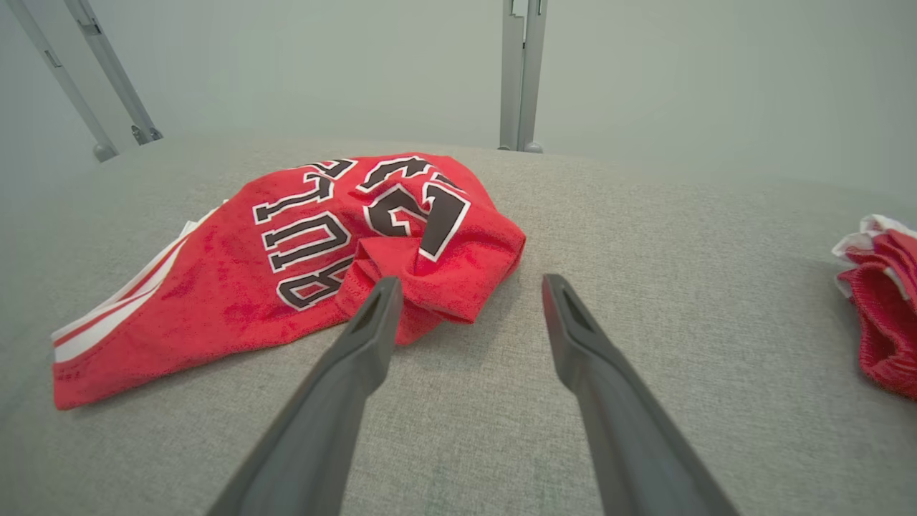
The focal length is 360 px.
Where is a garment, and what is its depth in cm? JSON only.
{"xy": [266, 274], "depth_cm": 22.8}
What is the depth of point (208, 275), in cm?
22.1
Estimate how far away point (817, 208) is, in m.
0.318
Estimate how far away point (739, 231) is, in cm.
29.0
